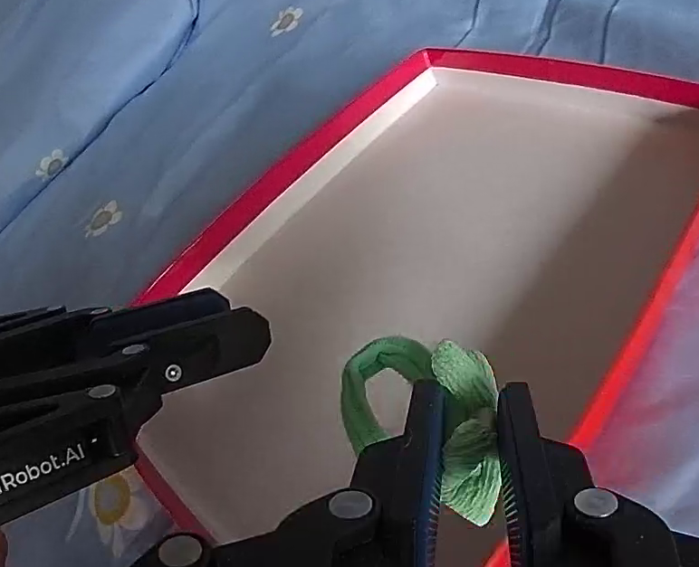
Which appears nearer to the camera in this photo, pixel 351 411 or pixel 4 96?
pixel 351 411

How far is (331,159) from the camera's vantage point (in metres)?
0.32

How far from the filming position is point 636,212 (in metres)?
0.21

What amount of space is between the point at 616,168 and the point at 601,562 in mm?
219

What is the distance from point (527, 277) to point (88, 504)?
0.23 m

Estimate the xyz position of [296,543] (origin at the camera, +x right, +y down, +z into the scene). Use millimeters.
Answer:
(-8, 35, 69)

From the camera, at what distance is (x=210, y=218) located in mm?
366

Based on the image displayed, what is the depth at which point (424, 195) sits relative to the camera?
280 millimetres

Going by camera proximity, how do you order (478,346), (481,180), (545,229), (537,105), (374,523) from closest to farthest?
1. (374,523)
2. (478,346)
3. (545,229)
4. (481,180)
5. (537,105)

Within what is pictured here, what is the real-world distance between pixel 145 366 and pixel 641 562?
127mm

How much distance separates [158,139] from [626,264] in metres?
0.50

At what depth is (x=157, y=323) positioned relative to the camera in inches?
7.26

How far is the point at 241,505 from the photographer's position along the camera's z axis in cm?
20.3

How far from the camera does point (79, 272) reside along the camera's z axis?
1.449 feet

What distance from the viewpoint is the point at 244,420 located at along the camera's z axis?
0.23 metres

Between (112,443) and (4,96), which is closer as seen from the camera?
(112,443)

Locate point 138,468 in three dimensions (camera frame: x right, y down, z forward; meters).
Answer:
(-0.087, 0.074, 0.205)

